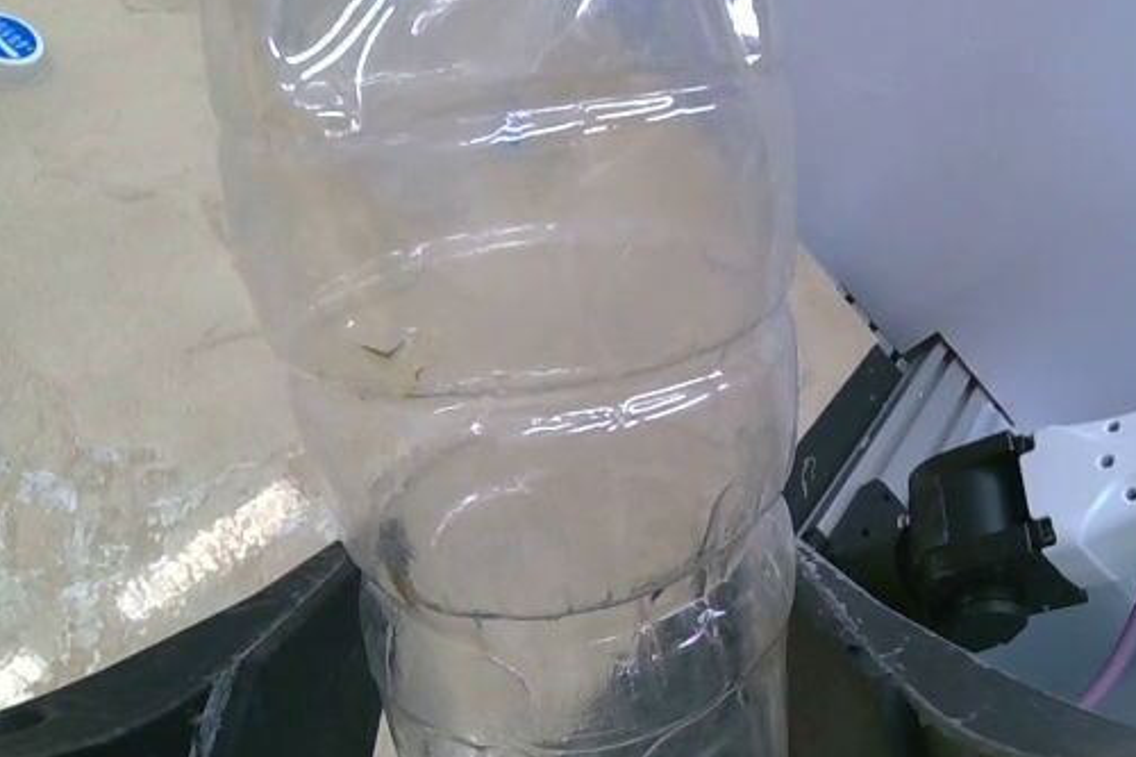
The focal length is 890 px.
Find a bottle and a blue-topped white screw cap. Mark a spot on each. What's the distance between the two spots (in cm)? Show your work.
Bottle: pixel (503, 92), depth ≈ 13.0 cm
Blue-topped white screw cap: pixel (3, 48), depth ≈ 37.9 cm
Gap in the image plane ≈ 27.5 cm
Depth gap = 37.9 − 13.0 = 24.9 cm
Total distance = √(gap in the image plane² + depth gap²) = √(27.5² + 24.9²) = 37.1 cm
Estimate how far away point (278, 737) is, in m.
0.09
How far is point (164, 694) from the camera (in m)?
0.08
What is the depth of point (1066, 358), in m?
0.68
